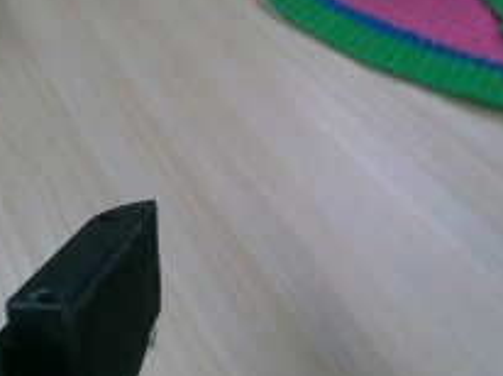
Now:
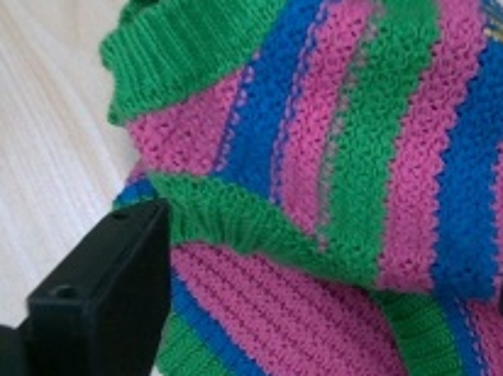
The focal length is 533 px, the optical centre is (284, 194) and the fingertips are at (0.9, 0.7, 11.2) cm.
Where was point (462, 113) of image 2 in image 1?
out of view
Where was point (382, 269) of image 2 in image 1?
out of view
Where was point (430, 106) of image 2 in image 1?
out of view
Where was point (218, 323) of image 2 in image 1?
[355, 8]
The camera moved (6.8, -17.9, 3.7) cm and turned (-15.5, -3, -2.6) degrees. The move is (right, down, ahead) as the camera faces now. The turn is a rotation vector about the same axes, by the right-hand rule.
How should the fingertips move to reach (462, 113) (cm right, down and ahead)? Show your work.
Same point in image 1: out of view, so can't triangulate
Estimated depth: about 13.9 cm
Right of the camera = (x - centre x) * depth / focal length = (462 - 284) * 13.9 / 533 = 4.6 cm
Down from the camera = (y - centre y) * depth / focal length = (113 - 194) * 13.9 / 533 = -2.1 cm
Offset = (right, down, depth) - fingertips = (4.6, -2.1, 13.9) - (0.9, 0.7, 11.2) = (3.7, -2.8, 2.7) cm
Would the fingertips close on that exact spot? no
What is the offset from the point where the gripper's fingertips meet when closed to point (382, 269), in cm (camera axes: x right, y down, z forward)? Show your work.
Same point in image 1: out of view, so can't triangulate
Estimated depth: about 13.1 cm
Right of the camera = (x - centre x) * depth / focal length = (382 - 284) * 13.1 / 533 = 2.4 cm
Down from the camera = (y - centre y) * depth / focal length = (269 - 194) * 13.1 / 533 = 1.8 cm
Offset = (right, down, depth) - fingertips = (2.4, 1.8, 13.1) - (0.9, 0.7, 11.2) = (1.5, 1.1, 1.9) cm
Would the fingertips close on that exact spot? maybe
